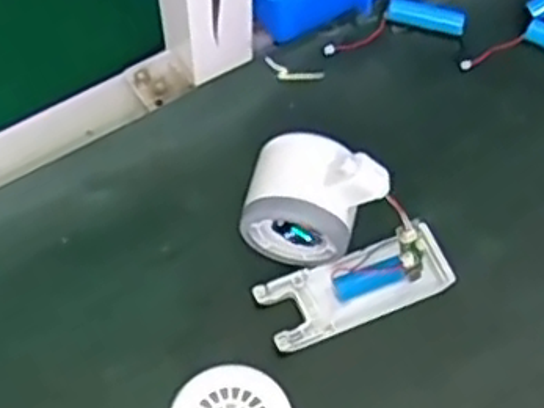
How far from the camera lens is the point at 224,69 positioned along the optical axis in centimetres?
53.0

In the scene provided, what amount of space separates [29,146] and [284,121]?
0.153m

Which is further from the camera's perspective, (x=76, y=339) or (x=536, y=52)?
(x=536, y=52)

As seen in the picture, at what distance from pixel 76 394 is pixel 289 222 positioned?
0.142 m

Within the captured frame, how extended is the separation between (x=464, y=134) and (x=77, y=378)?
269 mm

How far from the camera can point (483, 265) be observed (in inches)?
19.19

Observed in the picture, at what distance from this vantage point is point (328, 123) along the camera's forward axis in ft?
1.749

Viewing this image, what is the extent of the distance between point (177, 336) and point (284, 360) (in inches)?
2.33

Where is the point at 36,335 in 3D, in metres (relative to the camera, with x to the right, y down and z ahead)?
(-0.126, 0.070, 0.467)

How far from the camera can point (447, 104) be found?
545mm

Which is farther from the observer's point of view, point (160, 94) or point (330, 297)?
point (160, 94)

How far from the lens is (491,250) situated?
1.615ft

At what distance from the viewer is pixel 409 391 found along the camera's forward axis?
0.457 m

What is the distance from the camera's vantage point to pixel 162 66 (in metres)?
0.546

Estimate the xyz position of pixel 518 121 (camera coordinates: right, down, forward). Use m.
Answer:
(0.154, -0.051, 0.546)

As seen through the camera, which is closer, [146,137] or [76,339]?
[76,339]

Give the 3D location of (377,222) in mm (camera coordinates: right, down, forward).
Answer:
(58, 10, 480)

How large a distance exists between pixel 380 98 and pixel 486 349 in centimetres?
16.8

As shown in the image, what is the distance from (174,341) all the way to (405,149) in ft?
0.584

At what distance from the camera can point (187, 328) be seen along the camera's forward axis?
0.470 m

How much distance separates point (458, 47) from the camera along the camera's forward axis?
1.857 feet
